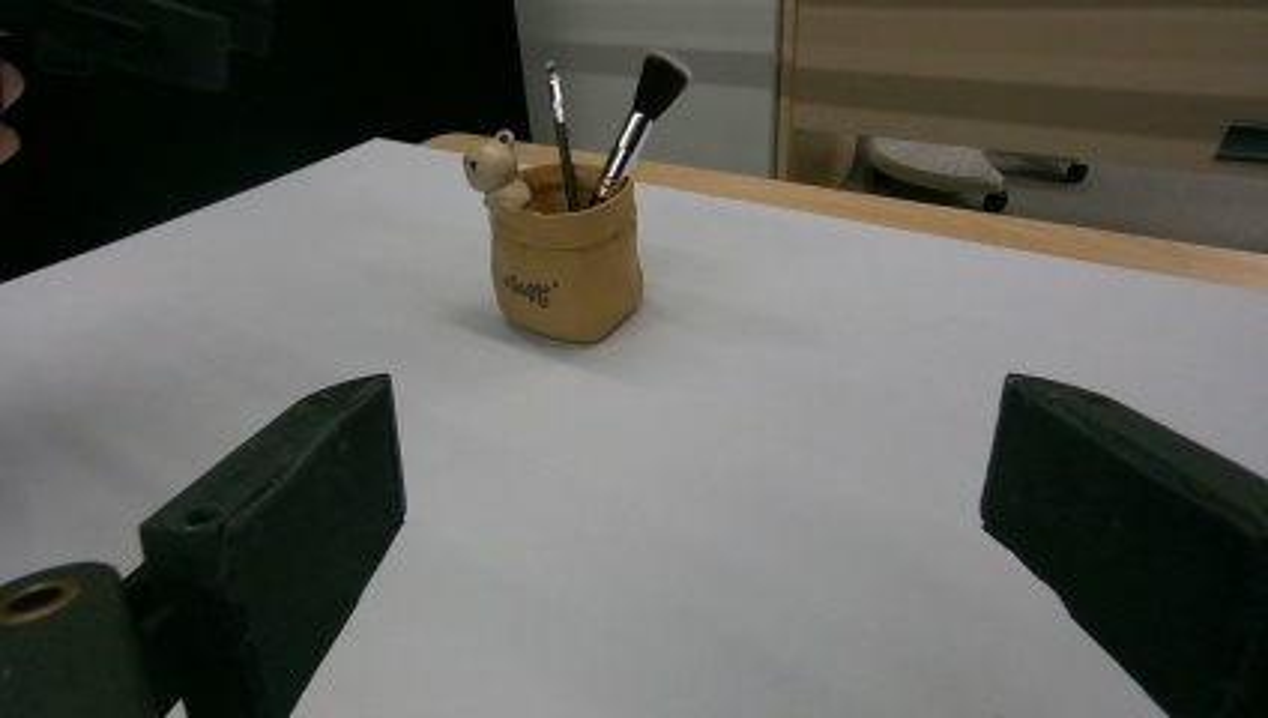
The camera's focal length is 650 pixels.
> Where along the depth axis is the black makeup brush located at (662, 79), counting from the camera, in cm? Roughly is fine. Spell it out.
Thirty-two centimetres.
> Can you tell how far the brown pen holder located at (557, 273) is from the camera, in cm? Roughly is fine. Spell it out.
Thirty-three centimetres.
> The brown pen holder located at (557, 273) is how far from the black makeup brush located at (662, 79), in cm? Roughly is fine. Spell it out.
Eleven centimetres.
